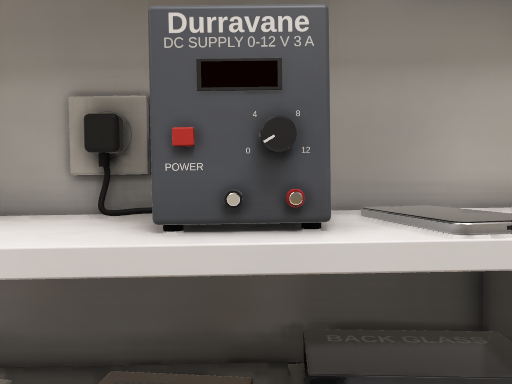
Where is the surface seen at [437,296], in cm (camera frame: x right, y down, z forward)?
(20.1, 11.6, 46.0)

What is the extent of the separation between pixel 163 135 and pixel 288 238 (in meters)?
0.107

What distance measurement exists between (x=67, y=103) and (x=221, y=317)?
28.7cm

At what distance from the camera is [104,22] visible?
0.448m

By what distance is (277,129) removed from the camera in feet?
0.843

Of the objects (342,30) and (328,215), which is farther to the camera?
(342,30)

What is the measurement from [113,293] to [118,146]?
0.162 m

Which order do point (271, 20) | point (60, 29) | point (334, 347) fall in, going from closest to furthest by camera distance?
point (271, 20)
point (334, 347)
point (60, 29)

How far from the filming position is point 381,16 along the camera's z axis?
1.479ft

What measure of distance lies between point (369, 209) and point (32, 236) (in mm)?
260

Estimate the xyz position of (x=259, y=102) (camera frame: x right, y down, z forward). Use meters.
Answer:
(0.002, -0.059, 0.273)

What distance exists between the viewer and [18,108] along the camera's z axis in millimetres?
449

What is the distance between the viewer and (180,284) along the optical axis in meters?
0.456

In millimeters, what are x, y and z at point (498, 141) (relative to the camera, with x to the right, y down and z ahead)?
(266, -55, 456)

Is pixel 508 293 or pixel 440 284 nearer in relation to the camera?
pixel 508 293

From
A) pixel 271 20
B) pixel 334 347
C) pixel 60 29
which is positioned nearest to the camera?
pixel 271 20

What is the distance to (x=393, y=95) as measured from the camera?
453 mm

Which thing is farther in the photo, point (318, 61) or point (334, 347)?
point (334, 347)

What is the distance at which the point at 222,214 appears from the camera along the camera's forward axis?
0.274 metres

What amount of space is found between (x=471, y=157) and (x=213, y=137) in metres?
0.322

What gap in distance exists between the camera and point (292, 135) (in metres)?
0.257

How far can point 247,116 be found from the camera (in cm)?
27.3

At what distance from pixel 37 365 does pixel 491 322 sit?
1.625 feet
